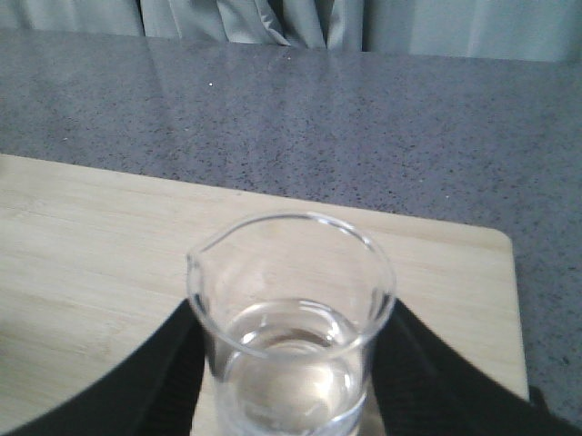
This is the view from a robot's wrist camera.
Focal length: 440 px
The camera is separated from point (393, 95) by 0.40 m.
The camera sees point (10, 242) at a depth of 0.22 m.
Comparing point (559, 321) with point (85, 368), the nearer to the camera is point (85, 368).
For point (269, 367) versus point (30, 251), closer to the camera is point (269, 367).
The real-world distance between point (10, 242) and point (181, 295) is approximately 0.10 m.
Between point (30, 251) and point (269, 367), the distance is 0.17 m.
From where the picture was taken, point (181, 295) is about 0.18 m away.
